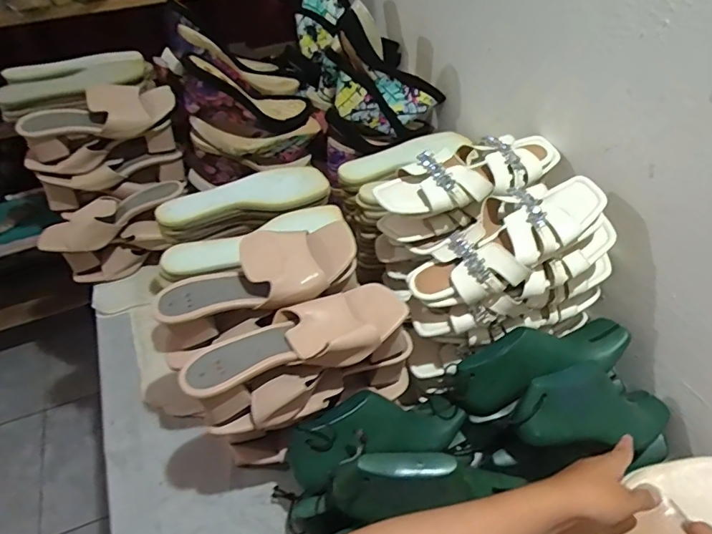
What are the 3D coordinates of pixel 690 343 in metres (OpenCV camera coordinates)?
(0.385, 0.088, 0.555)

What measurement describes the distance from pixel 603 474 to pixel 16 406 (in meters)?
1.564

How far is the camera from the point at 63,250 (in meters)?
0.752

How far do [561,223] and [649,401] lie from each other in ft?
0.916

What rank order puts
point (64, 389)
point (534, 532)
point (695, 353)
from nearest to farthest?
point (534, 532) → point (695, 353) → point (64, 389)

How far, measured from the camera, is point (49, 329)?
1.565m

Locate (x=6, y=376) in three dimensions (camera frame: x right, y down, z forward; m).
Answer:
(-1.025, 0.320, 1.410)

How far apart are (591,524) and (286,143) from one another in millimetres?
703

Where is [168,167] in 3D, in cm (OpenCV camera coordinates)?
(-32.7, -17.4, 84.1)

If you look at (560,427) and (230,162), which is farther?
(230,162)

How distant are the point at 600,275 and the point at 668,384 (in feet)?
0.513

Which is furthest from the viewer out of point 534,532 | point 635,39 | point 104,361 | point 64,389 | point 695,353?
point 64,389

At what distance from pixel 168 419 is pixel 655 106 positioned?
708 mm

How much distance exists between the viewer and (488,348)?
1.931 ft

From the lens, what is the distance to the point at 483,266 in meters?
0.537

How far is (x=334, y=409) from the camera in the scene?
0.546 meters

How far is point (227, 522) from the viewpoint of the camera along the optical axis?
0.589m

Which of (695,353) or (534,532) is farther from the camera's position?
(695,353)

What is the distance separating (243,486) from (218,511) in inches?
1.58

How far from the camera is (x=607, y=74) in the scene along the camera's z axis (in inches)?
21.67

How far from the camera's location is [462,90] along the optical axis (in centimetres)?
82.7

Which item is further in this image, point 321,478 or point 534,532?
point 321,478

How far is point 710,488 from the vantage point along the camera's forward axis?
0.495m
